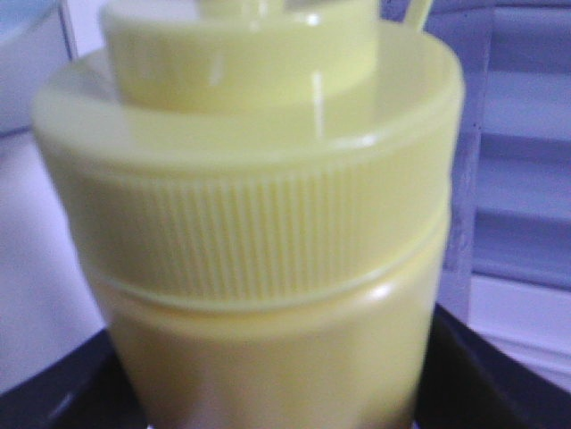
<question>What depth would a depth sensor at the camera report for the spot at column 136, row 399? I need it in cm. Return JSON.</question>
<answer>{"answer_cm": 7.9}</answer>
<question>What depth would a depth sensor at the camera report for the spot at column 387, row 310? I need it in cm. Return JSON.</question>
<answer>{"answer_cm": 7.1}</answer>
<question>What depth would a depth sensor at the camera report for the spot at column 392, row 405? I need it in cm. Return JSON.</question>
<answer>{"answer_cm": 6.9}</answer>
<question>What depth would a depth sensor at the camera report for the spot at column 409, row 391? I need it in cm. Return JSON.</question>
<answer>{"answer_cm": 7.8}</answer>
